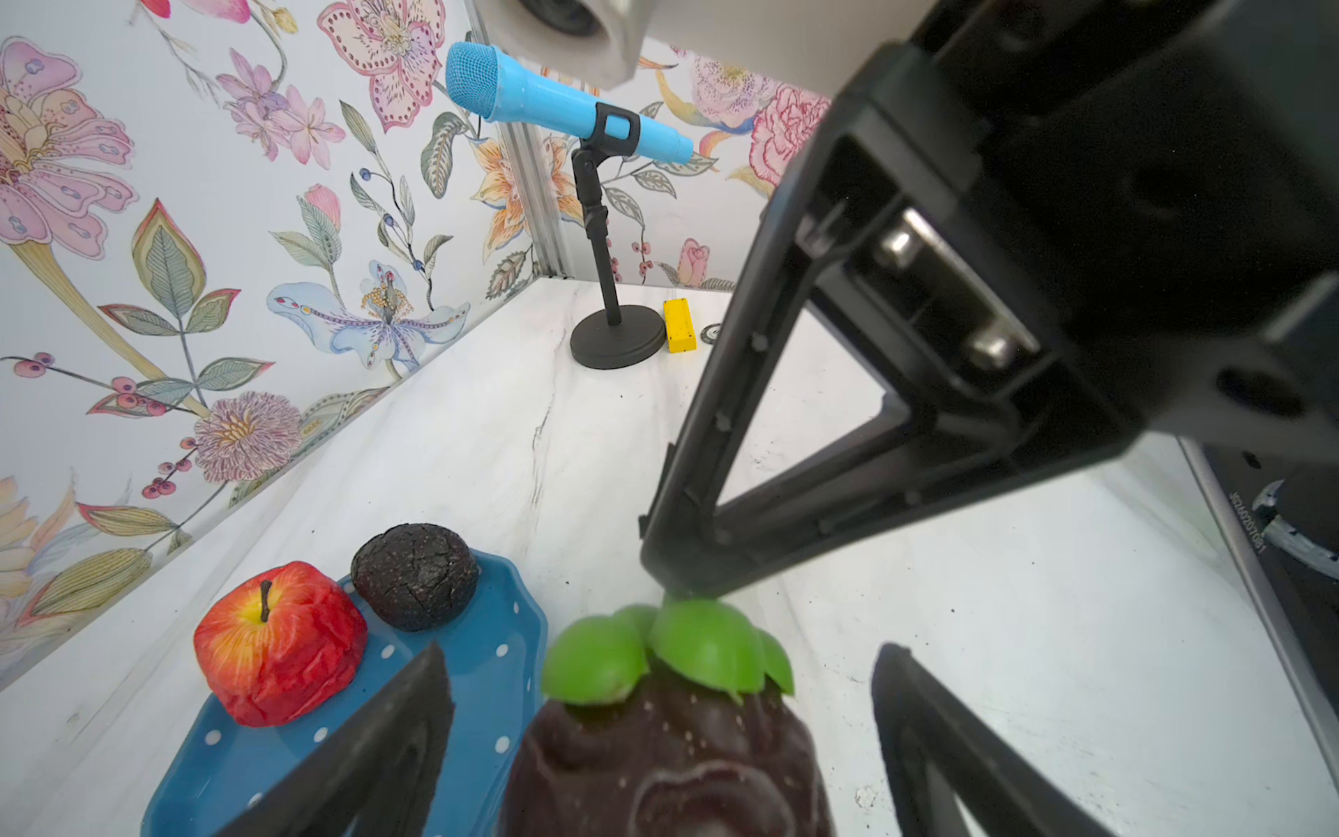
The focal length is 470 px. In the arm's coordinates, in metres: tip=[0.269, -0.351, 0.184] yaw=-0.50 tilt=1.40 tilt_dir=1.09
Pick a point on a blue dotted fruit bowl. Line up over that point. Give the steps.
Blue dotted fruit bowl: at (230, 762)
Spot straight below the gripper: (663, 672)
Error right in the picture ≈ -0.254 m
Error up in the picture ≈ 0.049 m, after correcting for the viewing angle (in raw pixels, the point is below the landing spot)
Picture right, in the arm's axes = (cos(yaw), sin(yaw)) = (cos(-0.50), sin(-0.50)) = (0.878, -0.479)
Picture up, in the arm's axes = (-sin(yaw), cos(yaw)) = (0.479, 0.878)
Move = error right * picture right + error up * picture up = -0.254 * (0.878, -0.479) + 0.049 * (0.479, 0.878) = (-0.200, 0.165) m
Goal = tip + move = (0.269, -0.351) + (-0.200, 0.165) = (0.069, -0.186) m
Distance to move = sqrt((-0.200)^2 + 0.165^2) = 0.259 m
Lined up already (within 0.02 m)? 0.259 >= 0.02, so no
